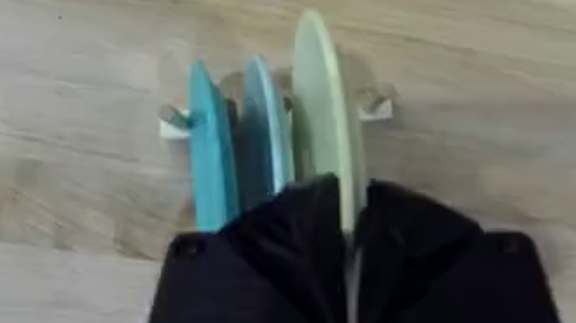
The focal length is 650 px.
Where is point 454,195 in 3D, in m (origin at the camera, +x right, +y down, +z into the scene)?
(0.097, 0.019, 0.367)

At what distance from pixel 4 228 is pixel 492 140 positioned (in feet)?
0.899

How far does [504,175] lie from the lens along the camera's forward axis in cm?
36.8

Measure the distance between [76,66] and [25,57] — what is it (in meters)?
0.027

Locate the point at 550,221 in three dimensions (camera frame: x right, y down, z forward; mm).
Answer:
(154, 35, 368)

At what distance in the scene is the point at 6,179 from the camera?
36.2cm

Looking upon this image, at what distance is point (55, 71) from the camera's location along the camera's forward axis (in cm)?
36.5

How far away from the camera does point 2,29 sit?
36.5 centimetres

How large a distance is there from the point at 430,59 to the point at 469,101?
0.111 ft

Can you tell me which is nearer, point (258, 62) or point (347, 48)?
point (258, 62)

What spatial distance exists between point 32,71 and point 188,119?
9.3 cm

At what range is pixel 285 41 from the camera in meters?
0.369

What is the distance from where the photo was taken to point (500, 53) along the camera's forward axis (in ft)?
1.220

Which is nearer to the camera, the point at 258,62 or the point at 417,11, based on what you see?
the point at 258,62

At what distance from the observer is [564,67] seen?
37.2 cm

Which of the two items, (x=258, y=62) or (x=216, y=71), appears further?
(x=216, y=71)

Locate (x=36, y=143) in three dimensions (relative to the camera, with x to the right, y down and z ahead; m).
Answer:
(-0.135, -0.010, 0.363)

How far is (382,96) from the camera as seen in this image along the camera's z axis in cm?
36.2

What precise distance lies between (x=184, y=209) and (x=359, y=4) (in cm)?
15.3

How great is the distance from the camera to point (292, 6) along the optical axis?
370 millimetres

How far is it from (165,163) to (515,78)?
207 millimetres
